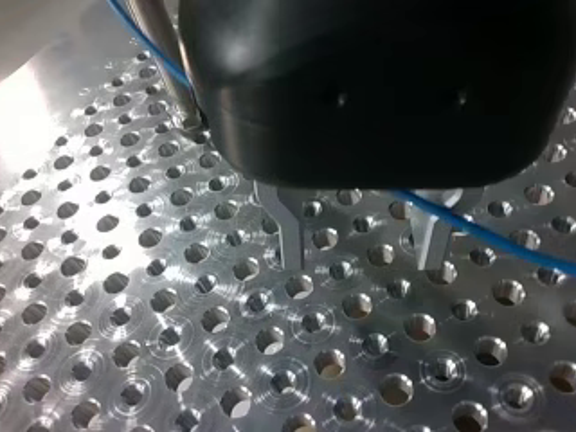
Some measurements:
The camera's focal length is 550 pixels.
Tell me how far into the scene the point at [92, 155] sits, measured from the camera. Measure in mm. Reply in plain English.
Looks like 234 millimetres.
Check if the point at [150, 247] is closer to camera than the point at [411, 265].
no
Pick the farther one: the point at [269, 233] or the point at [87, 125]. Reply in plain English.
It would be the point at [87, 125].
Can you tell how far the point at [252, 281] is from the camera (mm)? Reply in plain English.
180 millimetres, roughly.
What is the distance between the camera and the point at [206, 281] (mm)? Reply in plain English.
Close to 184 millimetres.
How far is the point at [150, 247] to the point at [411, 265] (mm)? Reply in plain English.
Looks like 92 millimetres.
